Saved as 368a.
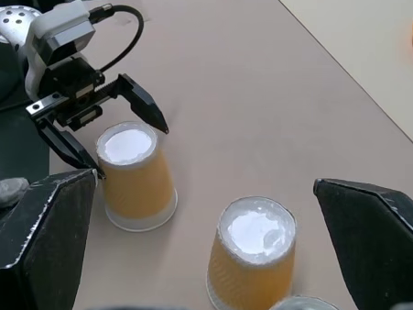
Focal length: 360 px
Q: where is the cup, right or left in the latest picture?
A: Left.
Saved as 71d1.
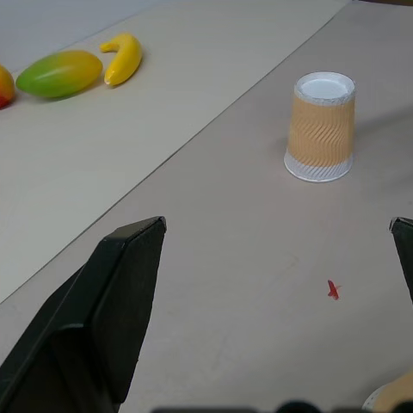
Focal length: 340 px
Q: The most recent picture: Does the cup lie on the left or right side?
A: Right.
